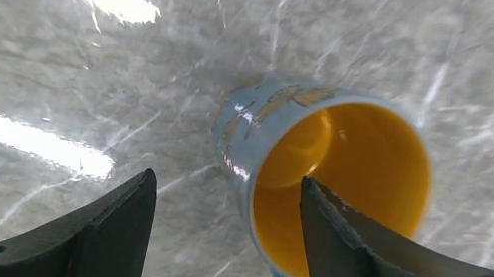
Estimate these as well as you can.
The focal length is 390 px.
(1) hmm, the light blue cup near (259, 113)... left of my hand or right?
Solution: Right
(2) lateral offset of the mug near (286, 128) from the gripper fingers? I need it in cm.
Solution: Right: 2.2 cm
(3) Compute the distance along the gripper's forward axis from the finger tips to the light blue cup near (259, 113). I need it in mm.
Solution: 43 mm
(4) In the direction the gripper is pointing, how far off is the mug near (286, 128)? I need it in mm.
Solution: 19 mm
